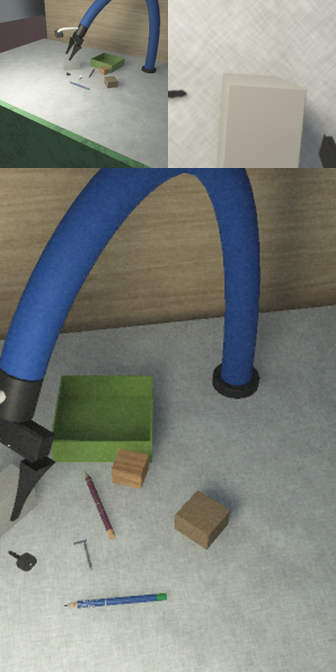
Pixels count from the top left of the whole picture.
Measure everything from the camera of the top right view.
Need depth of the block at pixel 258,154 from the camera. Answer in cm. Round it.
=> 16cm
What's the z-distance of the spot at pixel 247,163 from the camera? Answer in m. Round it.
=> 0.16m
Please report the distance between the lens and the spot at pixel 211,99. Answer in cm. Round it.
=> 22cm
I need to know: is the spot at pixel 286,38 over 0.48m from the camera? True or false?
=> False
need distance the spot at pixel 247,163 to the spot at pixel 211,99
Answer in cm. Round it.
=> 8cm
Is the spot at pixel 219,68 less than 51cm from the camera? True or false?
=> True
